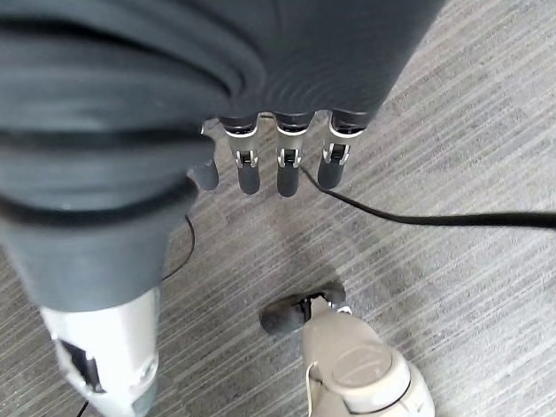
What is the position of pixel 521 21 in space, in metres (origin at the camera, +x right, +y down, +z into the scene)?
(0.486, -0.374, 0.590)

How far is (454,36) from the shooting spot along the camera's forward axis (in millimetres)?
602

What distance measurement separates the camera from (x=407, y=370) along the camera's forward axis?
0.245 meters

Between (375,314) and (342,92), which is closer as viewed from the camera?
(342,92)

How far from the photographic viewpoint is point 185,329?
0.613 m

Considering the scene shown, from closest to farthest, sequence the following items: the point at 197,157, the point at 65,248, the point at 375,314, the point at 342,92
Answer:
the point at 65,248 < the point at 197,157 < the point at 342,92 < the point at 375,314

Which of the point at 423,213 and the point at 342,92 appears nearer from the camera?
the point at 342,92

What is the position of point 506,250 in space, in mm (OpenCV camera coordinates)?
(445, 84, 562)

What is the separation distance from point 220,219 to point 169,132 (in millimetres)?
577

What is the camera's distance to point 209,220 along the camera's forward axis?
0.627 metres

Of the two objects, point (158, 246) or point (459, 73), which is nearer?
point (158, 246)

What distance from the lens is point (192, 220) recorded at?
63.1 centimetres

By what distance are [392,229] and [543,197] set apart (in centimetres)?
28.3

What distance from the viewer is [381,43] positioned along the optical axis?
0.077m

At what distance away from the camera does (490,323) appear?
1.822 ft

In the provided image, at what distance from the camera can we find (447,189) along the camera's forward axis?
580 mm

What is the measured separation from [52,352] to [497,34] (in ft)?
3.972

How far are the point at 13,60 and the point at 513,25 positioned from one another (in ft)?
2.714

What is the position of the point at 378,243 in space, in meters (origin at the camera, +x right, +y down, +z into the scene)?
(0.208, 0.075, 0.587)

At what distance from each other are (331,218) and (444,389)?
0.406 meters

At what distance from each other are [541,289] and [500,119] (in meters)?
0.341

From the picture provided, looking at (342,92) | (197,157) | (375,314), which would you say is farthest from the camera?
(375,314)

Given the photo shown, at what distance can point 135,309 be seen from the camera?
0.062 meters
